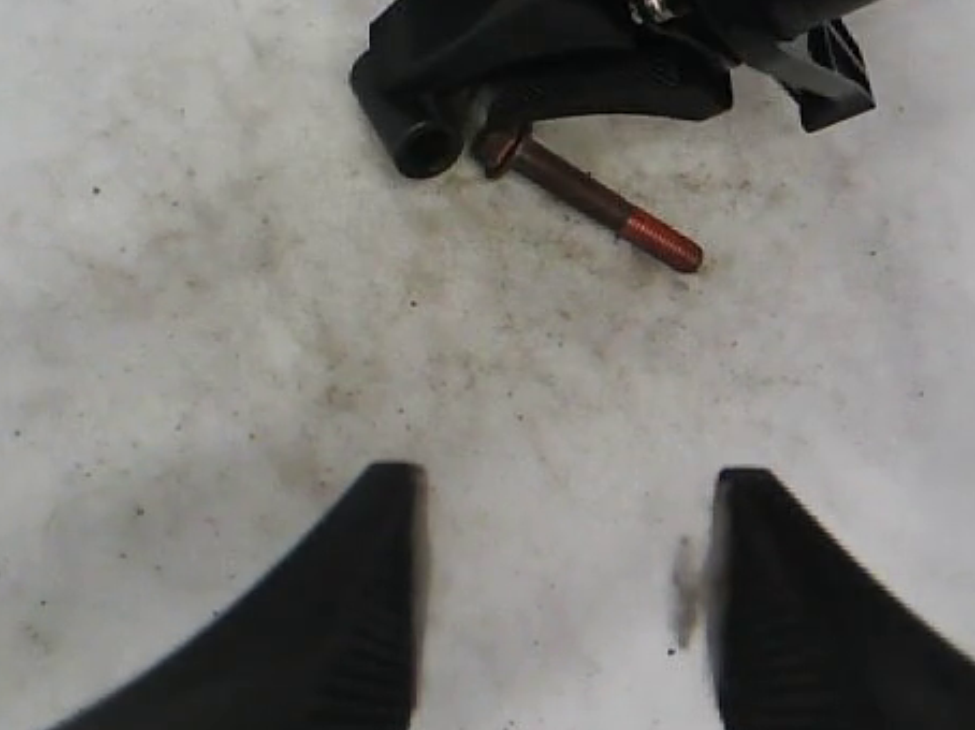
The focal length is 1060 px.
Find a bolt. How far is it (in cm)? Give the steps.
Location: (505, 151)
Endpoints: (478, 139), (701, 251)
Span in the image = sqrt((701 - 478)**2 + (251 - 139)**2) = 250 px
Actual span ~ 7.1 cm
Depth = focal length * actual span / span in the image = 1060 * 7.1 / 250 = 30.1 cm
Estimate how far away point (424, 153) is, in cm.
26.0
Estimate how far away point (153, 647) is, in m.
0.216
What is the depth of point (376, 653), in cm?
9.5
